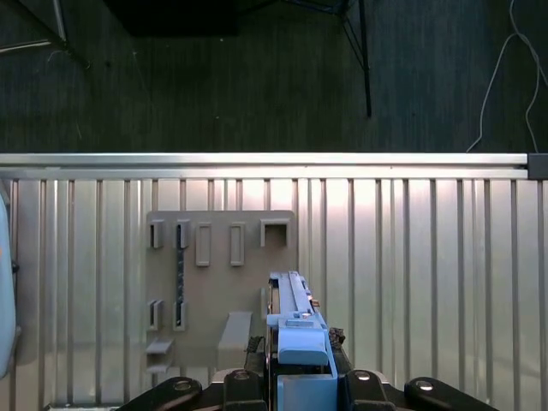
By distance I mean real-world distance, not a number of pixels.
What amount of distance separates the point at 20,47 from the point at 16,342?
1.067m

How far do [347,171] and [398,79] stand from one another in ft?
3.344

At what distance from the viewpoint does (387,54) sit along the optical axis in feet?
4.311

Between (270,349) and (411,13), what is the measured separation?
154.7 cm

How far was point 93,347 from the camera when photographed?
0.471 meters

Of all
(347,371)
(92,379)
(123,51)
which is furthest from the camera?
(123,51)

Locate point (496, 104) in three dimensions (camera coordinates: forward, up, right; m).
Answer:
(1.321, 0.416, 0.876)

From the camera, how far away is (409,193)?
484 mm

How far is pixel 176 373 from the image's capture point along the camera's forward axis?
0.470 m

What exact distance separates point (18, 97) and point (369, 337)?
151.5cm

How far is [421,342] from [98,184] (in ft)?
1.686

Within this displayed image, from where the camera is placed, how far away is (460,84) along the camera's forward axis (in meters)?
1.319

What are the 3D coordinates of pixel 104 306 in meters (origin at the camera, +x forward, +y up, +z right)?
(0.473, -0.137, -0.238)

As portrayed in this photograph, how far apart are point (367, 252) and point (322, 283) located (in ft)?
0.258

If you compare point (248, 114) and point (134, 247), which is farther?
point (248, 114)

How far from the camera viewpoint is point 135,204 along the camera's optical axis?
476 mm

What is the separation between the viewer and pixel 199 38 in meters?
1.306

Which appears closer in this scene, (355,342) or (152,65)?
(355,342)

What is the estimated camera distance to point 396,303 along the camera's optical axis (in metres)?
0.481

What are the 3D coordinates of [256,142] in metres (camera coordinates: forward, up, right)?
(1.300, 0.256, -0.068)

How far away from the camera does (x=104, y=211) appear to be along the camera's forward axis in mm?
475

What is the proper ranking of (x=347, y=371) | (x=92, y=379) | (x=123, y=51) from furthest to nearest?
(x=123, y=51) > (x=92, y=379) > (x=347, y=371)
